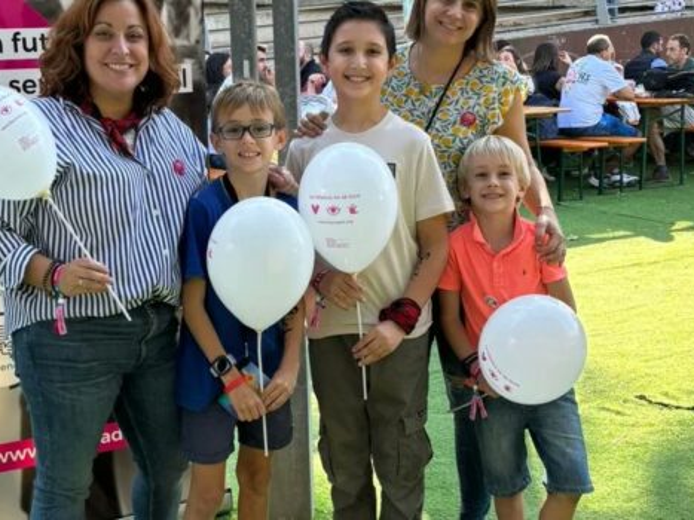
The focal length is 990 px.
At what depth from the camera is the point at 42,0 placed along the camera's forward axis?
250 cm

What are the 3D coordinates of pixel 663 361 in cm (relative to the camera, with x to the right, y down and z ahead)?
(136, 44, 433)

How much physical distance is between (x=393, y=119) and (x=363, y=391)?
644 mm

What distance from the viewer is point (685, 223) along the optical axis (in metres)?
7.30

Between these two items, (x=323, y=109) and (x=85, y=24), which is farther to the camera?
(x=323, y=109)

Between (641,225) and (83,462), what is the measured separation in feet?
19.4

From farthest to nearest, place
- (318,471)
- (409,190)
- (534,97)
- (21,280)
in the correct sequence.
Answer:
(534,97) → (318,471) → (409,190) → (21,280)

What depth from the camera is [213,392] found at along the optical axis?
7.03ft

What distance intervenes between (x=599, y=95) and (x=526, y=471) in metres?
6.90

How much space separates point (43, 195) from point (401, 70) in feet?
3.19

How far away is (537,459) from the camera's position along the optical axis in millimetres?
3488

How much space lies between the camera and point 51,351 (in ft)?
6.51

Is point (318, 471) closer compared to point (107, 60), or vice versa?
point (107, 60)

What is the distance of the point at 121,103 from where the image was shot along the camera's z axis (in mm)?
2083

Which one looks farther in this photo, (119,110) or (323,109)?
(323,109)

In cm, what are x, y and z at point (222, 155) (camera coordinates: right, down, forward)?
(-29, -24, 229)

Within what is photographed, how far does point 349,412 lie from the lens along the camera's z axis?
239 centimetres

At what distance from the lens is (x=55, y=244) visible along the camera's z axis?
1982 millimetres

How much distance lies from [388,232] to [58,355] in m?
0.75

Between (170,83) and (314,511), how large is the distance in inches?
57.5

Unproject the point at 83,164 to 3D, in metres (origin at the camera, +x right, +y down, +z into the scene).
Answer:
(-0.53, -0.19, 1.96)

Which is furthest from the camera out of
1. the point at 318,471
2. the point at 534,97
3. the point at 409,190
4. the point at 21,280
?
the point at 534,97

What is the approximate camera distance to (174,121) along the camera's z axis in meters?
2.23
